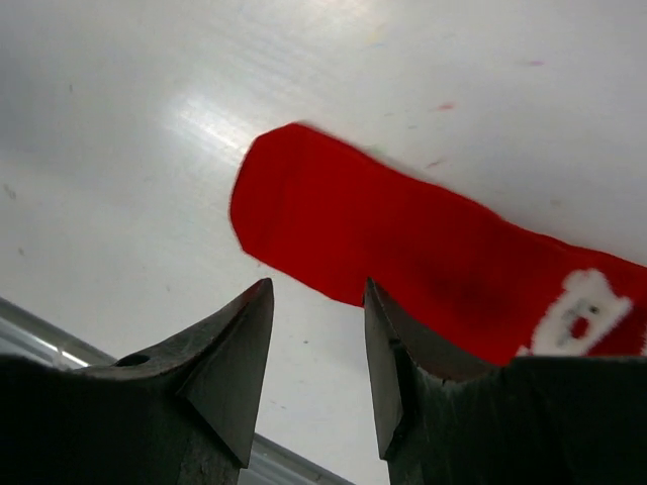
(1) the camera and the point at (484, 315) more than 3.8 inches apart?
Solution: Yep.
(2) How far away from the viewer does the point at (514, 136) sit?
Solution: 7.4 inches.
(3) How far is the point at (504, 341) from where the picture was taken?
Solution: 8.7 inches.
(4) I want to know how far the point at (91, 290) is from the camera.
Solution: 10.4 inches.
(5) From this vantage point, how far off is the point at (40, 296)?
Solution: 10.7 inches.
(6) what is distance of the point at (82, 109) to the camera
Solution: 8.6 inches.
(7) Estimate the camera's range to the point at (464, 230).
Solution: 8.1 inches.
